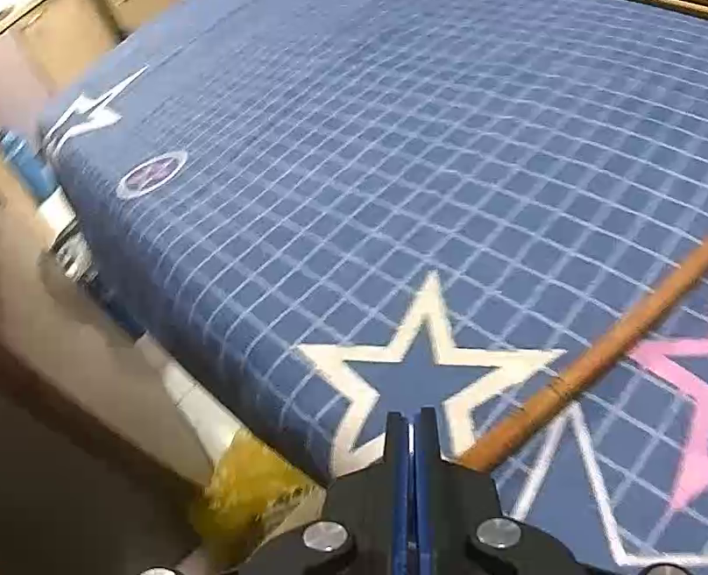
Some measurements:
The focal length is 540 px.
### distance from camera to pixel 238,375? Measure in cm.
About 18.0 cm from the camera.

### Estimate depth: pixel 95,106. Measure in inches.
Somewhere near 16.0 in.

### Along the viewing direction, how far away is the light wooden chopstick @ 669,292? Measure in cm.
I'd estimate 13.3 cm.

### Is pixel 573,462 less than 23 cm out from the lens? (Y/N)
Y

